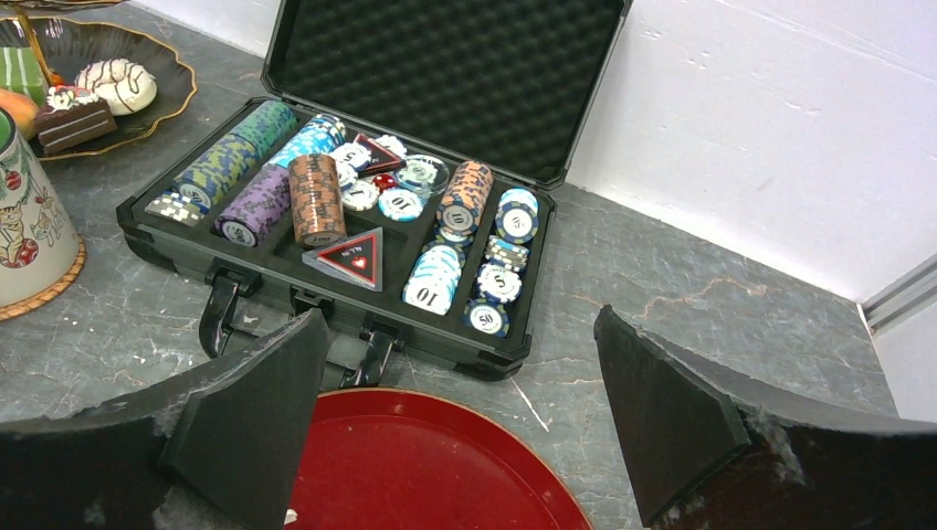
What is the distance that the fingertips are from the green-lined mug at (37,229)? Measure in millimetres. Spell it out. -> Three hundred forty-four millimetres
